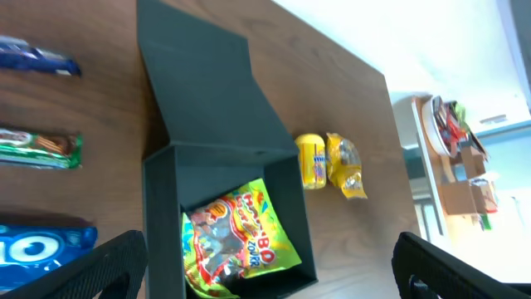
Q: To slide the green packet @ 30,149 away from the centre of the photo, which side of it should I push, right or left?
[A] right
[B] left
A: [A]
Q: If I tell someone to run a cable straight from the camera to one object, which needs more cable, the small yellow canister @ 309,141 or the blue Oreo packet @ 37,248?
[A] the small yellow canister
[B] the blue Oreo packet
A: [A]
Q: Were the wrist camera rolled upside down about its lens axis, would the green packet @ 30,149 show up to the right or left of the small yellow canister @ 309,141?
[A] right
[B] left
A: [A]
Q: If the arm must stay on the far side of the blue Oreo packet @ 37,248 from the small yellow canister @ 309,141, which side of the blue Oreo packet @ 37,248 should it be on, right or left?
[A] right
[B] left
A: [B]
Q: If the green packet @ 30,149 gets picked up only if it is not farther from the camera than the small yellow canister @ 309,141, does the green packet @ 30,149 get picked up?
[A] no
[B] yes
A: [B]
